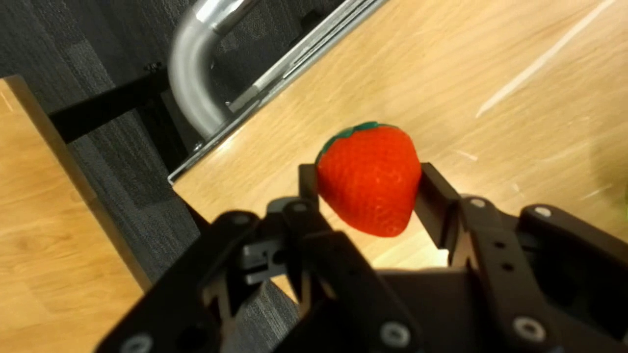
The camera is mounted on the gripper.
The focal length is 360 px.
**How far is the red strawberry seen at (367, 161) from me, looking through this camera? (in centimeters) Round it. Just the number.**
15

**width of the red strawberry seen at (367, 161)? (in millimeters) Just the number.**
45

